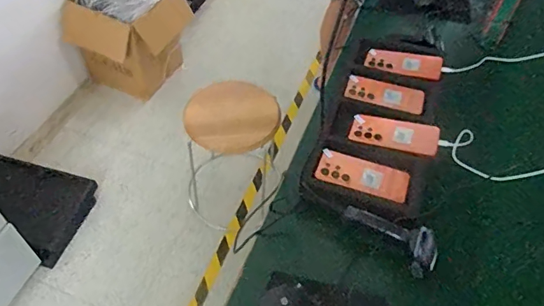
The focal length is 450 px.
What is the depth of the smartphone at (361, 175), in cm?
83.0
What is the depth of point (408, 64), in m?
1.015
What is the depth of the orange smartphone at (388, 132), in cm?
88.6
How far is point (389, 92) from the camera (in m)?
0.966
